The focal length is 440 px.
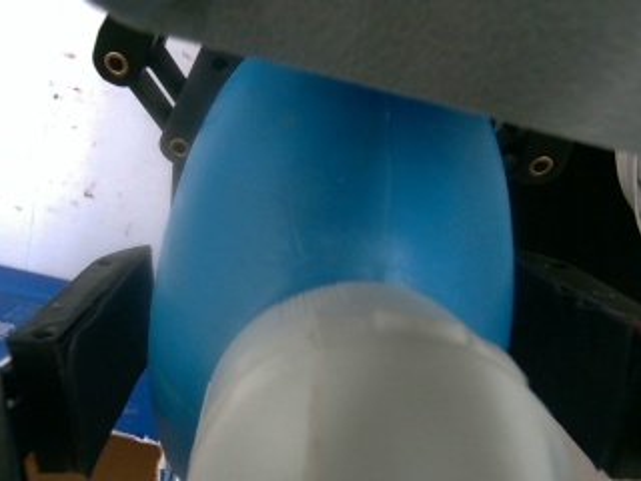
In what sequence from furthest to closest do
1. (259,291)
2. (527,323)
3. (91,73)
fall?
(91,73) → (527,323) → (259,291)

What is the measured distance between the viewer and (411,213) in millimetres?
69

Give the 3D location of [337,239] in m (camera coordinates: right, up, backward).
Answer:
(0.002, 0.000, -0.066)

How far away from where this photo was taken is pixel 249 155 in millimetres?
70

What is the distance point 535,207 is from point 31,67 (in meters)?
0.431

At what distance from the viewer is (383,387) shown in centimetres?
4.7

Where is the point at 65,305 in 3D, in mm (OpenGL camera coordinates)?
(-45, -12, -73)

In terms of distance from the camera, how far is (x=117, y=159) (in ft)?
1.076

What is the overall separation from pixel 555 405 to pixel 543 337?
0.012m

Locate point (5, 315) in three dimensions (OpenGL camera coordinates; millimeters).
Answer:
(-209, -50, -268)

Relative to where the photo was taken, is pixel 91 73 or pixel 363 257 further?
pixel 91 73

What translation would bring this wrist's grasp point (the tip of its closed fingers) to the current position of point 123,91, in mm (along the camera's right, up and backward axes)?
(-149, 121, -203)

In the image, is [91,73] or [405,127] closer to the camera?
[405,127]

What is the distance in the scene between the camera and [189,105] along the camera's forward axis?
128mm

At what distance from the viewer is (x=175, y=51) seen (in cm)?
31.4

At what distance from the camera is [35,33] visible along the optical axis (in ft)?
0.982

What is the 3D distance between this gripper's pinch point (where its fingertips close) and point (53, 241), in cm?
31.2

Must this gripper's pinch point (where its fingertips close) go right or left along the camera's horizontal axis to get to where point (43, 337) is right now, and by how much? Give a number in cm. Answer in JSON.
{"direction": "left", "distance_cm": 4.2}

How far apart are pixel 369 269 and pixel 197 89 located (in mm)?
89

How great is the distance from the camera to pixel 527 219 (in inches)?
16.09

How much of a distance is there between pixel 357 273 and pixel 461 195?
24 mm

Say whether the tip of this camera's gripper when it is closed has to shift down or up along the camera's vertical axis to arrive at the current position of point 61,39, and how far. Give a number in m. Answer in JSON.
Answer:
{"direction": "up", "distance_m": 0.156}

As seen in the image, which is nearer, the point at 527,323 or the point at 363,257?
the point at 363,257

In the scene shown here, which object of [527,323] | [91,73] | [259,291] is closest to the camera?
[259,291]

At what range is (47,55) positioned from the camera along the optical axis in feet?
0.997
